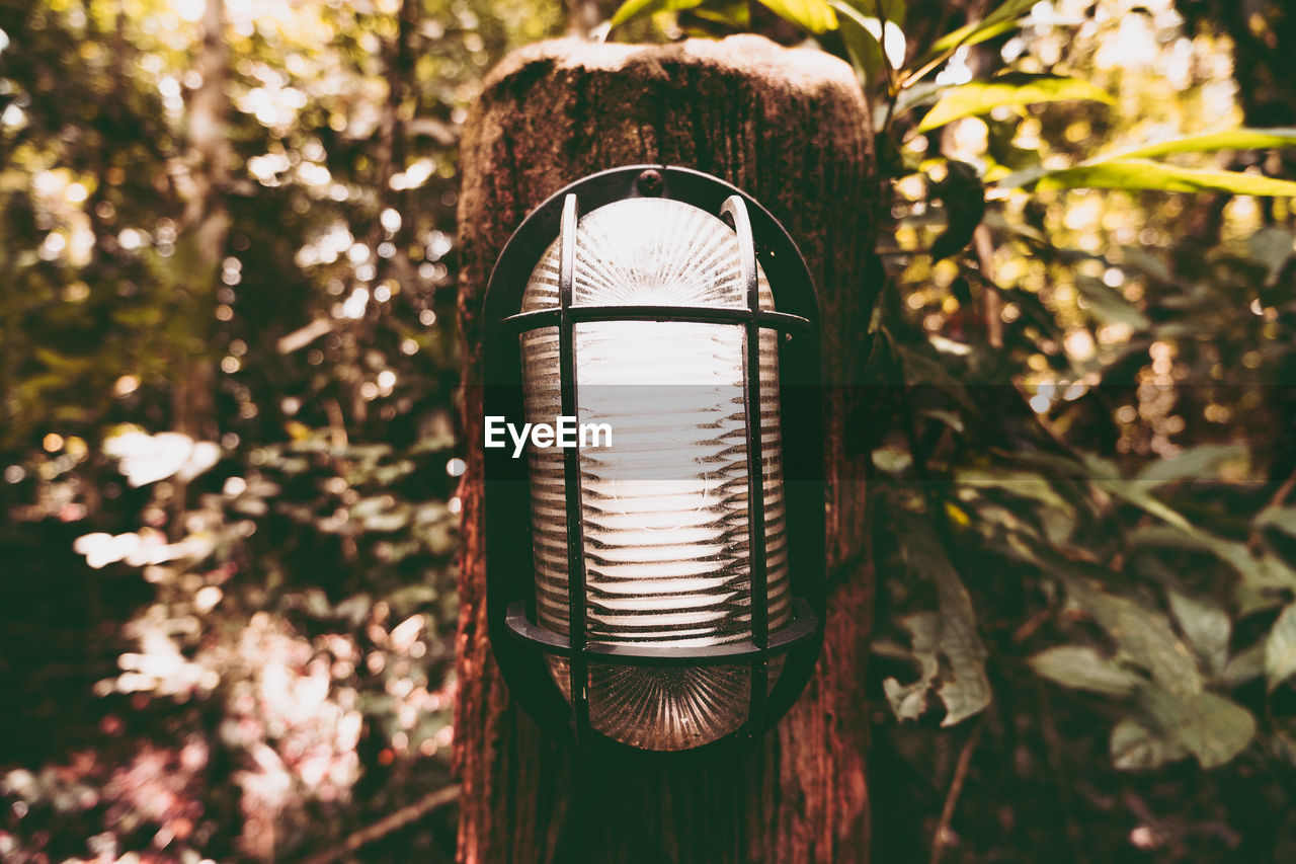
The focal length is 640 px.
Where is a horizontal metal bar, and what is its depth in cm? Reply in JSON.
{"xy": [665, 654], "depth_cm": 23.4}
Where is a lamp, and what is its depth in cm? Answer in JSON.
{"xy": [655, 462], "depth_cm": 24.7}
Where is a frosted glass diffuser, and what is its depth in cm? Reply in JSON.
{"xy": [658, 470], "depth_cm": 24.7}
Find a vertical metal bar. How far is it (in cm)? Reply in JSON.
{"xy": [570, 463], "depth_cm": 23.9}
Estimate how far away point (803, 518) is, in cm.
29.0
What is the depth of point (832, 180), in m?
0.327
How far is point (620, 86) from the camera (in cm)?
31.4
